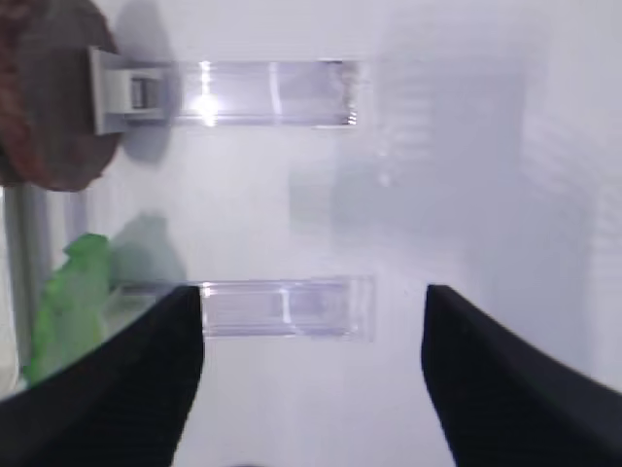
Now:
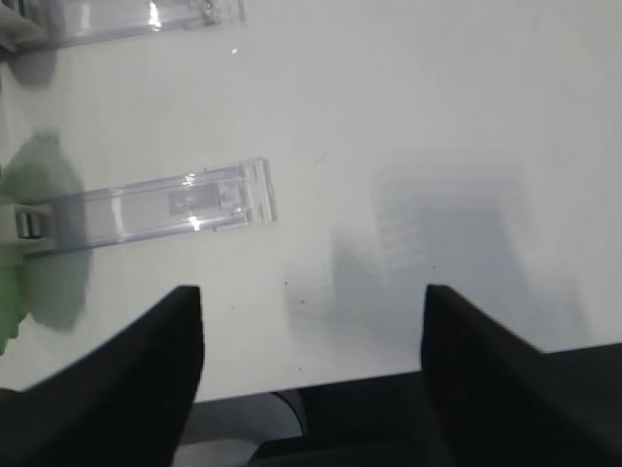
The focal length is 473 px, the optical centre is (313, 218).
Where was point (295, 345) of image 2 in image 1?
[369, 450]
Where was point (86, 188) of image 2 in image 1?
[189, 276]
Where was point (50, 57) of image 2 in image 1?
[163, 135]
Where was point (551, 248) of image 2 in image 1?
out of view
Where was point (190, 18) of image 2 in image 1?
[320, 116]
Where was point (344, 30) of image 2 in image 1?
[486, 158]
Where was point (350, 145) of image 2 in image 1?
[462, 279]
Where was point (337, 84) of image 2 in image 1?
[464, 214]
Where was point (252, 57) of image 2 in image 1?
[380, 171]
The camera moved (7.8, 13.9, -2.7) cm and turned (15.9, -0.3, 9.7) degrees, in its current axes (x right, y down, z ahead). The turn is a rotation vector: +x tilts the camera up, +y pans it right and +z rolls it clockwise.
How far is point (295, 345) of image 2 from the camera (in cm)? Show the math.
Same point in image 1: (369, 450)
Lens distortion: small
Without the rotation = (369, 450) rotated by (-15.9, 0.3, -9.7) degrees = (442, 627)
Shift in y = 627 - 345 = 282 px
Pixels from centre = 627 - 218 = 409 px
Depth = (focal length × move down - pixels from centre × move ahead) / shift = (473 × 13.9 - 409 × (-2.7)) / 282 = (6574.7 - (-1104.3)) / 282 = 7679 / 282 = 27.2 cm
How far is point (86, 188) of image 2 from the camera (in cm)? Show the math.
Same point in image 1: (189, 276)
Lens distortion: small
Without the rotation = (189, 276) rotated by (-15.9, 0.3, -9.7) degrees = (206, 439)
Shift in y = 439 - 188 = 251 px
Pixels from centre = 439 - 218 = 221 px
Depth = (focal length × move down - pixels from centre × move ahead) / shift = (473 × 13.9 - 221 × (-2.7)) / 251 = (6574.7 - (-596.7)) / 251 = 7171.4 / 251 = 28.6 cm
